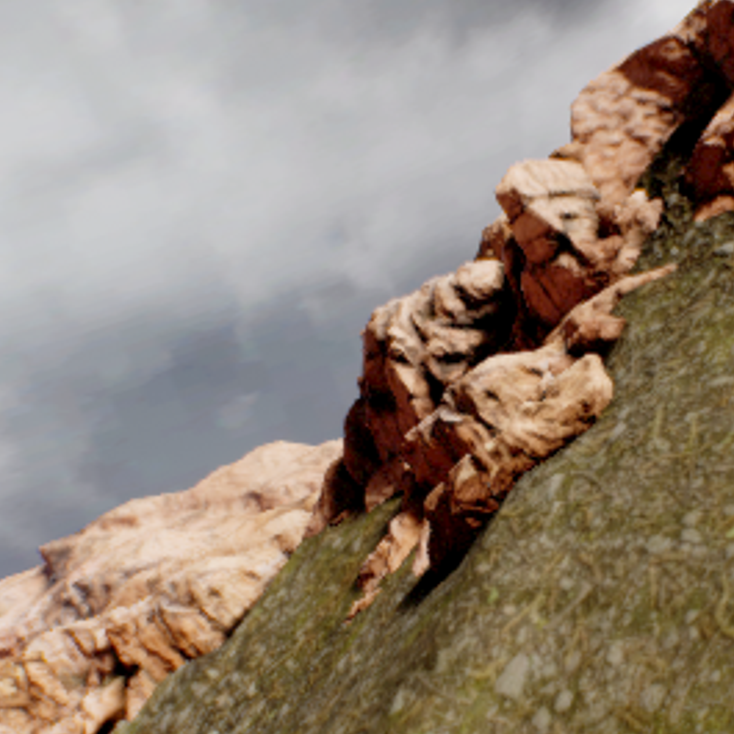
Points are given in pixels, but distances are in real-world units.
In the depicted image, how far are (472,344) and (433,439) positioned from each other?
44.3 ft

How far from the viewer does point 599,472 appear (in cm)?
3229

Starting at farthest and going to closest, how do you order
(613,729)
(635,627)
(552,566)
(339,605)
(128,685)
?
(128,685), (339,605), (552,566), (635,627), (613,729)

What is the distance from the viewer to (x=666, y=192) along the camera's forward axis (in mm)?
47001

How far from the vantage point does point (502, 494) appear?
3622 centimetres

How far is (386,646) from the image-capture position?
1454 inches

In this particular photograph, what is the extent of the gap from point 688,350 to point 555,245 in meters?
16.3

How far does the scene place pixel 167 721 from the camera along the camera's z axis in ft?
191

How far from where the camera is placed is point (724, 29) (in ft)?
151

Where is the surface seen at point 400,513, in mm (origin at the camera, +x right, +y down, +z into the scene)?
(2119, 8598, 50769)

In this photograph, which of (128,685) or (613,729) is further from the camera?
(128,685)

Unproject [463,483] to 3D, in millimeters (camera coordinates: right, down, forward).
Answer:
(4214, 5003, 36887)

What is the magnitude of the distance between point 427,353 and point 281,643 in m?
20.8

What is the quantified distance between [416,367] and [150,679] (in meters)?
29.6

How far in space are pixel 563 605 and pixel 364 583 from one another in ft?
77.4

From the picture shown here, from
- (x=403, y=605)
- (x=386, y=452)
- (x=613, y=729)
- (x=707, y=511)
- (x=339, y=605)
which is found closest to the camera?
(x=613, y=729)

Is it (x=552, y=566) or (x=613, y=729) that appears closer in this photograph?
(x=613, y=729)

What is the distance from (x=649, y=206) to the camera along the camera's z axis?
46469 mm

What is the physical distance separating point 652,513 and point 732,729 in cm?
953

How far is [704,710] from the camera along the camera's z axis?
68.3 ft

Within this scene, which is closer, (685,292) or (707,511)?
(707,511)

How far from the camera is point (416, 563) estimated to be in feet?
148

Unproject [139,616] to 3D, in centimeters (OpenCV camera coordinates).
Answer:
(-1606, 1841, 6652)
